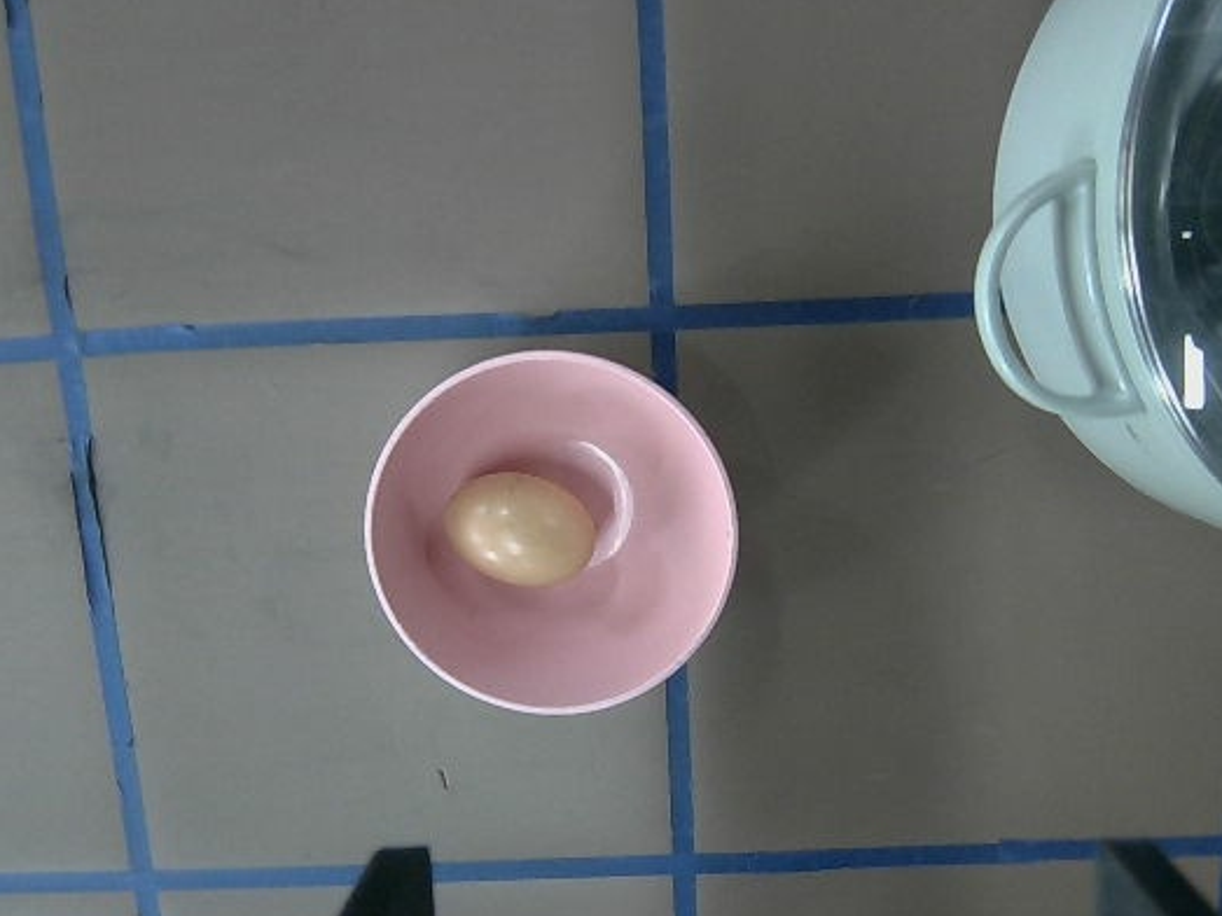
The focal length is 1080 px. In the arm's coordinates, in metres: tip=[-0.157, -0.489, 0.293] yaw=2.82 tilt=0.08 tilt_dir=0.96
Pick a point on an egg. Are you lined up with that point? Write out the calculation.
Egg: pixel (517, 524)
Spot straight below the gripper: (721, 525)
Offset right in the image ≈ -0.076 m
Offset up in the image ≈ -0.003 m
Image right, in the arm's axes = (cos(yaw), sin(yaw)) = (cos(2.82), sin(2.82)) = (-0.949, 0.316)
Image up, in the arm's axes = (-sin(yaw), cos(yaw)) = (-0.316, -0.949)
Move = offset right * image right + offset up * image up = -0.076 * (-0.949, 0.316) + (-0.003) * (-0.316, -0.949) = (0.073, -0.021) m
Target = tip + move = (-0.157, -0.489) + (0.073, -0.021) = (-0.084, -0.510) m
Length of the move = sqrt(0.073^2 + (-0.021)^2) = 0.076 m
Lined up (within 0.02 m)? 0.076 >= 0.02, so no
